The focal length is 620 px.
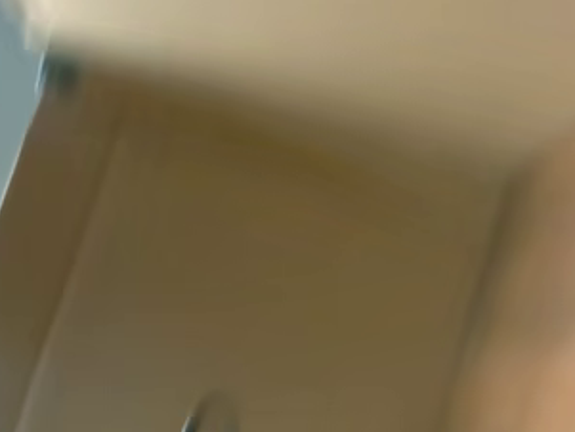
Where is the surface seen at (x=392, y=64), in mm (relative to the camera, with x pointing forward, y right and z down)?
(778, 132, -189)

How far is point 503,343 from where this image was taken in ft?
2.477

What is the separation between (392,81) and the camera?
2.696ft

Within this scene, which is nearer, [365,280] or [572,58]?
[572,58]

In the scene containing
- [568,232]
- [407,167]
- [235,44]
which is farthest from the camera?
[407,167]

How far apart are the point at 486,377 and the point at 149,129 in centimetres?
60.0

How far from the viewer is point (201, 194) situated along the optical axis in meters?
0.939

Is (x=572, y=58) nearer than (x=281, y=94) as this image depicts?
Yes

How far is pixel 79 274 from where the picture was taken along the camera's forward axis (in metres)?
0.931

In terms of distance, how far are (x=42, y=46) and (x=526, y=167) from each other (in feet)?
2.479

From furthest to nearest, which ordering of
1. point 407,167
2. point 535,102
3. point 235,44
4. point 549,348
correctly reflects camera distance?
point 407,167, point 235,44, point 535,102, point 549,348

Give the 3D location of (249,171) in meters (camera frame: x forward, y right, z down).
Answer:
(0.942, -0.056, -0.067)

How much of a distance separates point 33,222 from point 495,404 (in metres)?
0.703

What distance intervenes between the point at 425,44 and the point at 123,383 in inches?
24.56

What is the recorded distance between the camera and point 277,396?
88.9 cm

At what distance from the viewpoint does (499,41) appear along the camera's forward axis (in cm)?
65.9

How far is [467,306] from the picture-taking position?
0.906 meters

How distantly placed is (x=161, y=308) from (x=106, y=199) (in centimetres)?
18.6

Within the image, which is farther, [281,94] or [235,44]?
[281,94]

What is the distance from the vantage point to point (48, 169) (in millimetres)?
955

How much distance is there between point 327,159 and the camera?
0.942m

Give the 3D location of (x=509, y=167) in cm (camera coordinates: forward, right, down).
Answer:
(92.6, 33.4, -7.3)

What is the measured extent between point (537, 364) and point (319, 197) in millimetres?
407
